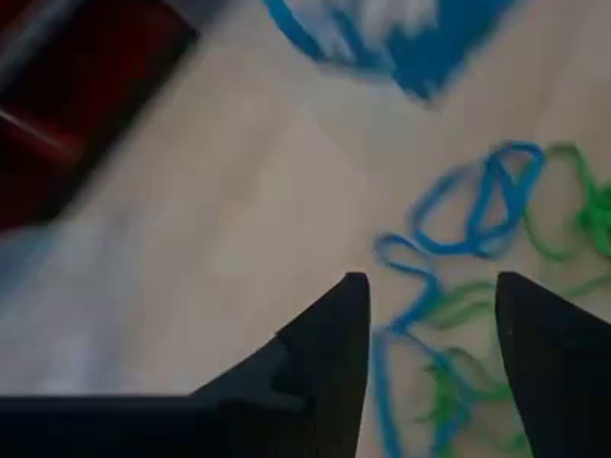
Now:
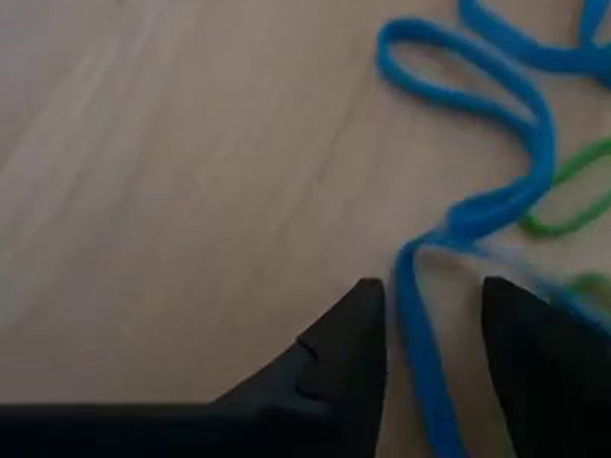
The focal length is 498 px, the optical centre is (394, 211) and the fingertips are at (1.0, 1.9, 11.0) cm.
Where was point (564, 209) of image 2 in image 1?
[448, 315]
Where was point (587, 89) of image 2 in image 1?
[468, 259]
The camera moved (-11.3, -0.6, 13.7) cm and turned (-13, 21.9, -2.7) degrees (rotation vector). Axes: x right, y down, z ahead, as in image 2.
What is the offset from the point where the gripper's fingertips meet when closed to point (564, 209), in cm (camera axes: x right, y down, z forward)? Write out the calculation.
Match in image 1: (448, 315)
Lens distortion: small
With the camera's turn undone = (448, 315) rotated by (13, -21.9, 2.7) degrees = (252, 199)
Shift in x = 252 - 564 = -312 px
Pixels from centre = 252 - 394 = -142 px
Depth = (focal length · move right - pixels from centre · move ahead) / shift = (498 · (-11.3) - (-142) · 13.7) / (-312) = (-5627.4 - (-1945.4)) / (-312) = -3682 / (-312) = 11.8 cm
Right of the camera = (x - centre x) · depth / focal length = (564 - 394) · 11.8 / 498 = 4.0 cm
Down from the camera = (y - centre y) · depth / focal length = (209 - 211) · 11.8 / 498 = 0.0 cm
From the fingertips = (right, down, depth) - fingertips = (4.0, 0.0, 11.8) - (1.0, 1.9, 11.0) = (3.0, -1.9, 0.8) cm
Between the fingers? maybe
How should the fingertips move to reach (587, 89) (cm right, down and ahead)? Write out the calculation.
Match in image 1: (468, 259)
Lens distortion: small
With the camera's turn undone = (468, 259) rotated by (13, -21.9, 2.7) degrees = (274, 143)
Shift in x = 274 - 587 = -313 px
Pixels from centre = 274 - 394 = -120 px
Depth = (focal length · move right - pixels from centre · move ahead) / shift = (498 · (-11.3) - (-120) · 13.7) / (-313) = (-5627.4 - (-1644)) / (-313) = -3983.4 / (-313) = 12.7 cm
Right of the camera = (x - centre x) · depth / focal length = (587 - 394) · 12.7 / 498 = 4.9 cm
Down from the camera = (y - centre y) · depth / focal length = (89 - 211) · 12.7 / 498 = -3.1 cm
From the fingertips = (right, down, depth) - fingertips = (4.9, -3.1, 12.7) - (1.0, 1.9, 11.0) = (3.9, -5.0, 1.7) cm
Between the fingers? no
